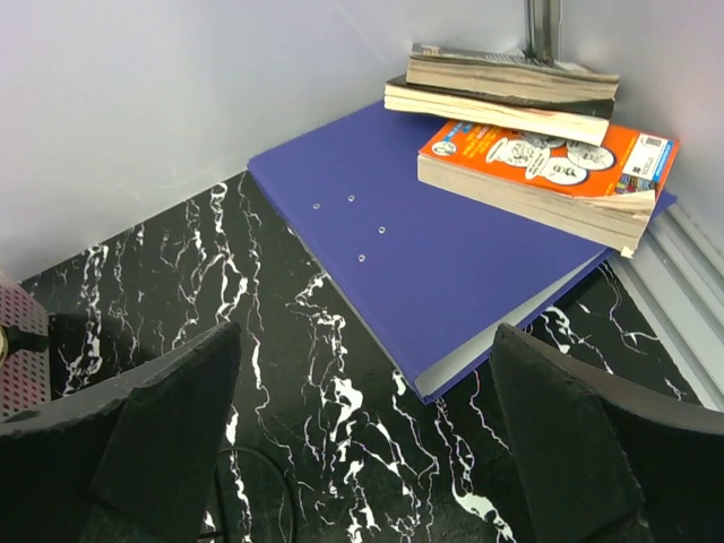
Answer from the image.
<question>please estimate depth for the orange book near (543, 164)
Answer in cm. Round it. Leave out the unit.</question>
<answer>38</answer>
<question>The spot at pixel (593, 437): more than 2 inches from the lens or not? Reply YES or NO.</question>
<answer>YES</answer>
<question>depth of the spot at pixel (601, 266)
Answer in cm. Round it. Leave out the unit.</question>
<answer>38</answer>
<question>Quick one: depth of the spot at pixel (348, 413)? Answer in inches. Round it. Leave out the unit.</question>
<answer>16</answer>
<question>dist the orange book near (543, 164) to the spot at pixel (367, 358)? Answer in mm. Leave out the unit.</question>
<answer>236</answer>
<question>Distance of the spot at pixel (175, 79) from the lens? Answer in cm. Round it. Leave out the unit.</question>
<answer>49</answer>
